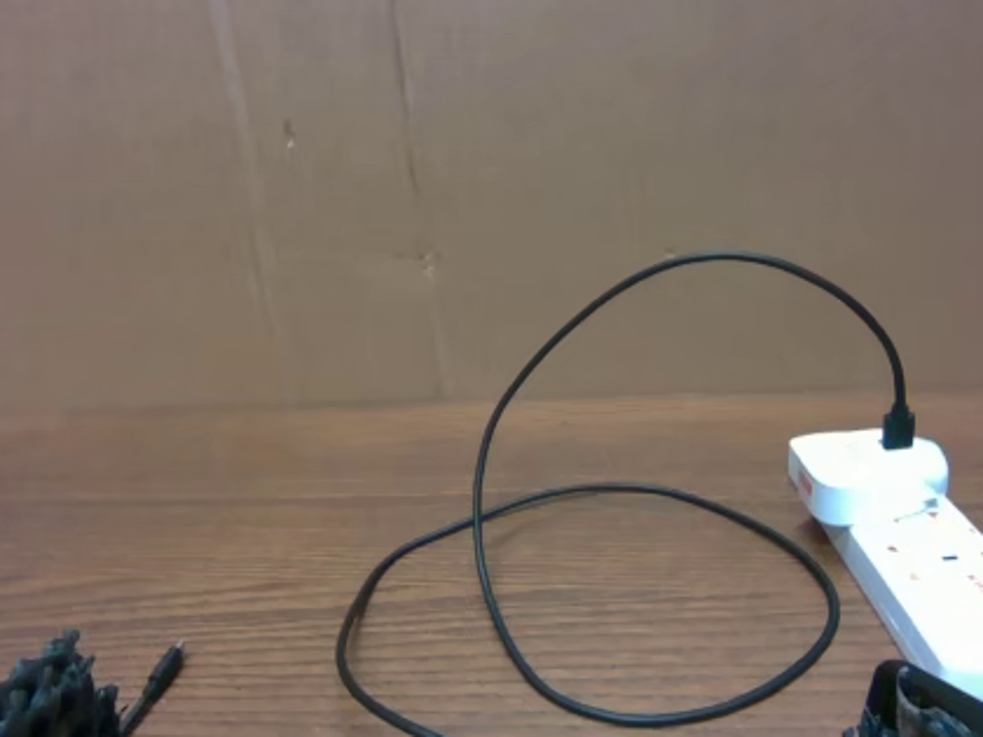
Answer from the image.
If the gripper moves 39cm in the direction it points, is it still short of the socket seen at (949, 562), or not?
No
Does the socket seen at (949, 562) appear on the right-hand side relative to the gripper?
Yes
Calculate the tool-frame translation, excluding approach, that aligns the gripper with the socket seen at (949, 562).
Right: 20.9cm, down: 13.7cm
